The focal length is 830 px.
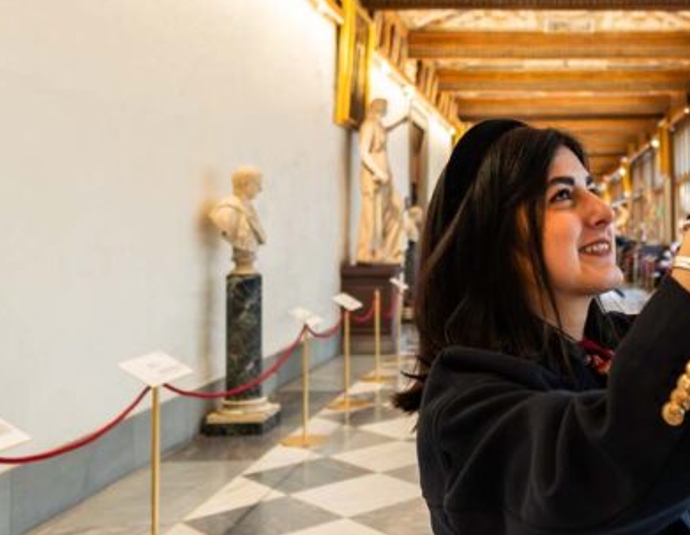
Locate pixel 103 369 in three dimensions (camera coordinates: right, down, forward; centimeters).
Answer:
(-155, 65, 580)

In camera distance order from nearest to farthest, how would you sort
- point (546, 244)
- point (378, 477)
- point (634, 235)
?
point (546, 244) < point (378, 477) < point (634, 235)

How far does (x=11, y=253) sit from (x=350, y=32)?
298 inches

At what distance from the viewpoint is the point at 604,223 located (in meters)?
1.10

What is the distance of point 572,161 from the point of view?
3.70ft

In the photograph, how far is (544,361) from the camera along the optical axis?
3.48 feet

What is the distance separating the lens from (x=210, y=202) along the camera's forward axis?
743 cm

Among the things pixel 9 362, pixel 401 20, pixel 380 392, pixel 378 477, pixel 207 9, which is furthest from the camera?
pixel 401 20

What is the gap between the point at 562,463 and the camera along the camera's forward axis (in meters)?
0.77

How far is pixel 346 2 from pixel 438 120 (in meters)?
11.2

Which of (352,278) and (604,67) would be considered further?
(604,67)

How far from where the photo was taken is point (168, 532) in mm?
4990

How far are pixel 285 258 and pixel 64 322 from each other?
4.33 m

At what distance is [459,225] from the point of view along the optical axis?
3.64ft

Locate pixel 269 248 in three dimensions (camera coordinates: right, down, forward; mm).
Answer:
(-769, -217, 8938)

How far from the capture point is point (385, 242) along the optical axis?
1214 centimetres

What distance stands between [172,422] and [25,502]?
71.4 inches

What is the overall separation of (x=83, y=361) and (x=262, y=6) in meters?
4.53

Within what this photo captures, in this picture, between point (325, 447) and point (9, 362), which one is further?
point (325, 447)

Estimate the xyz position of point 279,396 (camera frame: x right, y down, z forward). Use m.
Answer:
(-0.65, 1.33, 9.05)

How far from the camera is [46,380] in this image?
5191mm

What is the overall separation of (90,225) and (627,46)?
13421mm

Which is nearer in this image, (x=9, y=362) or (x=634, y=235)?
(x=9, y=362)
